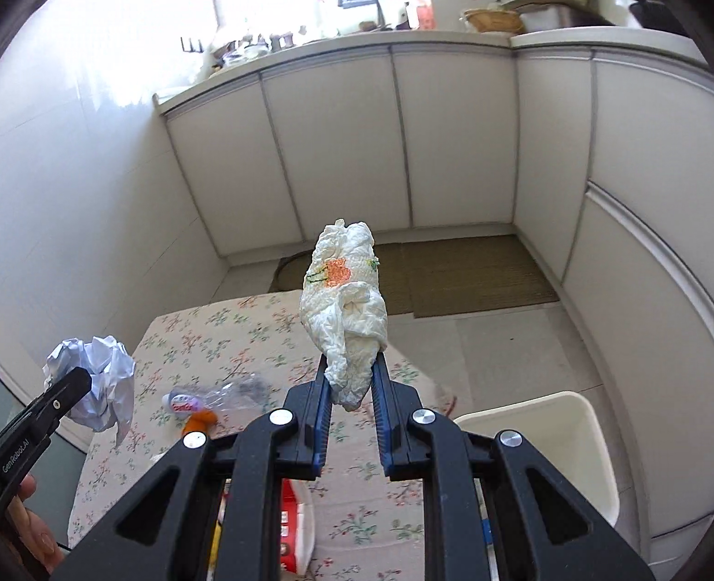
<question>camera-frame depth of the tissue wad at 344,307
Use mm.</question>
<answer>The distance from the camera to the tissue wad at 344,307 is 122 mm.</answer>
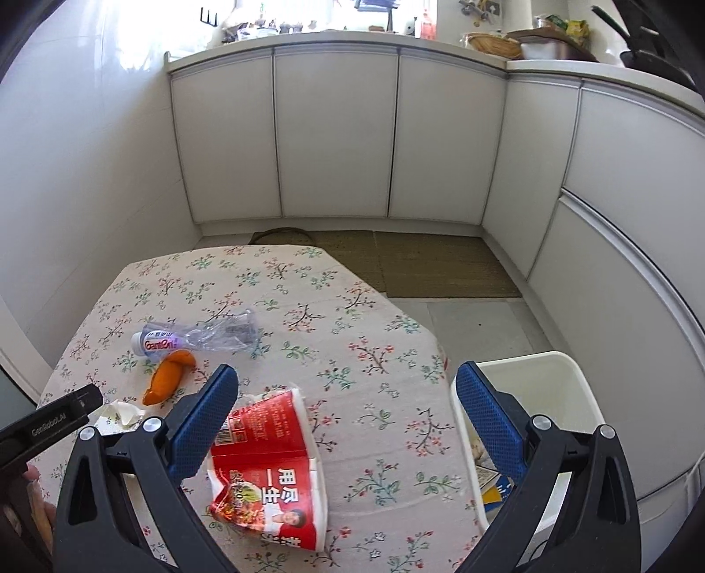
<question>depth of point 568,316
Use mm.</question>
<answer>The distance from the camera to point 568,316 is 524 mm.</answer>
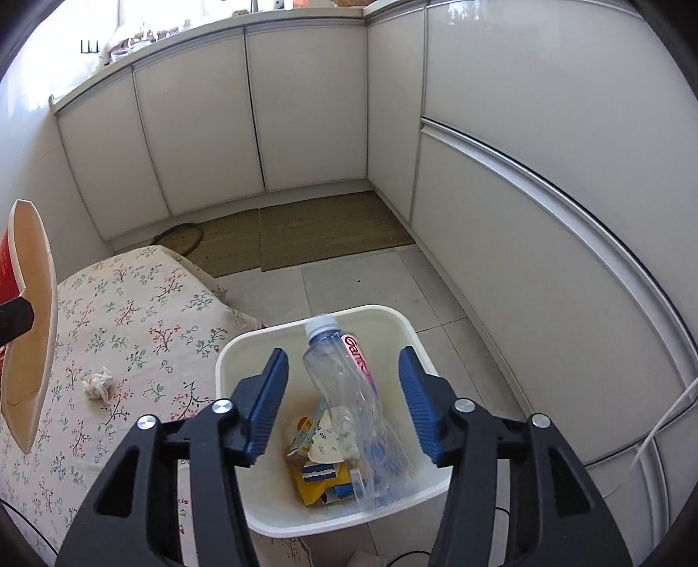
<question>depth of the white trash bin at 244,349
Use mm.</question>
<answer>The distance from the camera to the white trash bin at 244,349 is 295 mm.</answer>
